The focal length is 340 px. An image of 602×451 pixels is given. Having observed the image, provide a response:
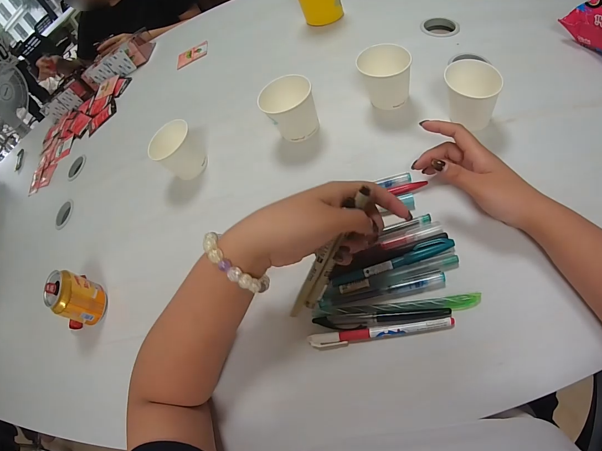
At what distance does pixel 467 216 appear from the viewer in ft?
1.092

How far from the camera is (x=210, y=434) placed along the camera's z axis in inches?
11.51

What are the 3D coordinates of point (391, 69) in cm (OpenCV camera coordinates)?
(10.9, -19.8, 38.8)

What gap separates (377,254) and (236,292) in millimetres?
147

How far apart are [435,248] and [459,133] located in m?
0.120

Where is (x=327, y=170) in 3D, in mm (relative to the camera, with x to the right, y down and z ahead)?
(32, -68, 417)

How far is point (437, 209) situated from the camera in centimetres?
34.7

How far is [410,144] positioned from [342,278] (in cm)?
19.2

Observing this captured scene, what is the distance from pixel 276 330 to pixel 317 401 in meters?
0.087

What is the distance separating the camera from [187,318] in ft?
0.895

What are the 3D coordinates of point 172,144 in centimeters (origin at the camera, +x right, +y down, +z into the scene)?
(-17.3, -10.8, 42.5)

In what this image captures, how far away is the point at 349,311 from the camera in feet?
1.079

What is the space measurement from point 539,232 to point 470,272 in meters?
0.082

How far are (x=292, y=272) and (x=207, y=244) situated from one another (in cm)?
13.5

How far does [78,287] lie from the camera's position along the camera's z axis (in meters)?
0.384

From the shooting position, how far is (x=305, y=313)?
1.124ft

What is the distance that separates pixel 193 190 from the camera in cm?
47.0

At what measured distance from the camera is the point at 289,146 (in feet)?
1.456
